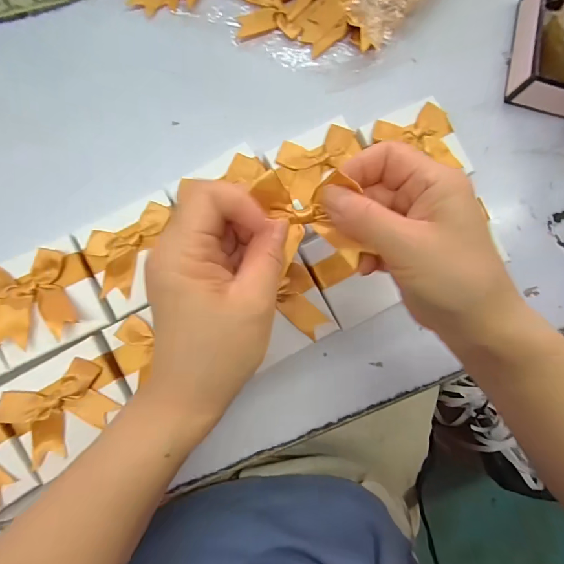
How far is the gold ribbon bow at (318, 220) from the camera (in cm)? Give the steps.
Opposite edges: (250, 192), (361, 192)
Physical size ≈ 5.9 cm
Size in the image = 361 − 250 = 111 px
Focal length ≈ 370 px
Distance = focal length × physical size ÷ size in the image = 370 × 5.9 ÷ 111 = 19.7 cm
